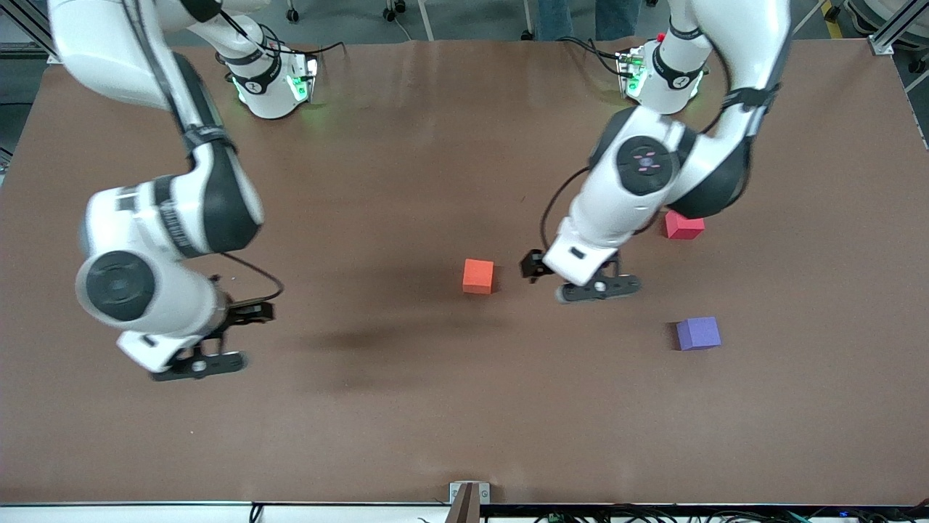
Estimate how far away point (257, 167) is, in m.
1.238
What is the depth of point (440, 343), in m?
1.080
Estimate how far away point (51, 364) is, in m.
1.063
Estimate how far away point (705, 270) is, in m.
1.122
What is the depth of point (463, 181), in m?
1.217
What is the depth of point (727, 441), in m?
0.990
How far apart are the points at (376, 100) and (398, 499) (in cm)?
98.8
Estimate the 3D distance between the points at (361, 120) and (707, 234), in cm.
92.9
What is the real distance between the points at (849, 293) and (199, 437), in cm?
147.4
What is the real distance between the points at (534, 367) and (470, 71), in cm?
81.6
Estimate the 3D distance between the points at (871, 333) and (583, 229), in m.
0.887
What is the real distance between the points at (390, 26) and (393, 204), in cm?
164.8
